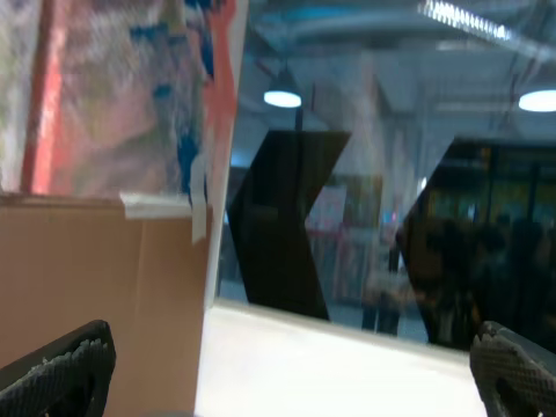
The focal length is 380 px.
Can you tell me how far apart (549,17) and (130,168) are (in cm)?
79.7

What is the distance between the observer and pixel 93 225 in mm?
602

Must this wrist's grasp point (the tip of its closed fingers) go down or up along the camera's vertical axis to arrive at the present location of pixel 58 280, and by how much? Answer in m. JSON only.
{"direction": "down", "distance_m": 0.072}

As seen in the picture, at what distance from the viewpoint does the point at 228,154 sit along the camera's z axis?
913 millimetres

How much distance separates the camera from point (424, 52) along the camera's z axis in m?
0.737

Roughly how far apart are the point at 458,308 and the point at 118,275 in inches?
24.66

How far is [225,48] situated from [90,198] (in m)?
0.464

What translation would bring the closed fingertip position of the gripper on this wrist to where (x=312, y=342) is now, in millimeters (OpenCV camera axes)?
(71, 251, 702)

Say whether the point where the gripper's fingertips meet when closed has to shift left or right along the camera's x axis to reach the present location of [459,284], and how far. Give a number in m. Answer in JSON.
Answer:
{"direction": "right", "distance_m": 0.346}

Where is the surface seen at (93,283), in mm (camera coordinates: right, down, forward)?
(-295, 120, 609)

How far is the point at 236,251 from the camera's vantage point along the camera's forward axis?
912 mm

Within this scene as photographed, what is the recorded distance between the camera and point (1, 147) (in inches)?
18.70

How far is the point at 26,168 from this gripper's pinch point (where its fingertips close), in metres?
0.534

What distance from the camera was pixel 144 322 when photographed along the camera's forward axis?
2.360 feet

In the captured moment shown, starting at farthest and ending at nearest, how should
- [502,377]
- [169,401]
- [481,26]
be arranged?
[169,401] > [481,26] > [502,377]

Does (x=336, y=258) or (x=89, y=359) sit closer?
(x=89, y=359)

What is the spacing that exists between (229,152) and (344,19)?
1.287 ft

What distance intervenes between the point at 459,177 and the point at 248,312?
536 mm

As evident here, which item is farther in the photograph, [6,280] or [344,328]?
[344,328]

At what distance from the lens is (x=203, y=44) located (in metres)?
0.787

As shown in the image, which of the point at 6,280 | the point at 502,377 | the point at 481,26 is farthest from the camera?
the point at 481,26

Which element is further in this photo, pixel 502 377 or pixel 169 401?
pixel 169 401

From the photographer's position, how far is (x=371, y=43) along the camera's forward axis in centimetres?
77.8

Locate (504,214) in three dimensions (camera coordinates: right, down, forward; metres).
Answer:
(0.419, 0.012, 0.677)

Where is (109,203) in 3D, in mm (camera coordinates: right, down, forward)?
(-276, -8, 625)

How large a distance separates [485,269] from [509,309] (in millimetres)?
82

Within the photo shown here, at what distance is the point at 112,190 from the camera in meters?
0.629
